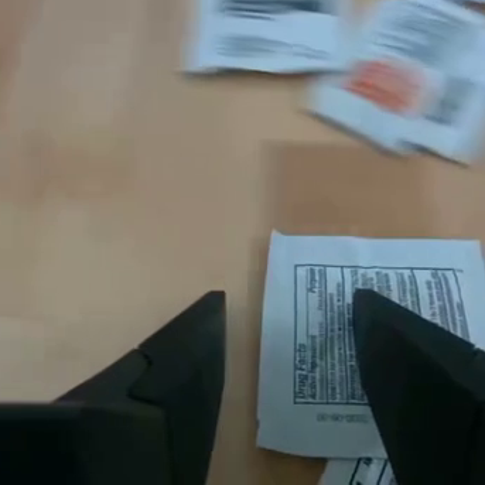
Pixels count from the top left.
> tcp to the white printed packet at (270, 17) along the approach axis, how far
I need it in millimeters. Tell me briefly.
Around 69 mm forward.
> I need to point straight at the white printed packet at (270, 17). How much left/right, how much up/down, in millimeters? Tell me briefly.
4 mm left and 71 mm up, roughly.
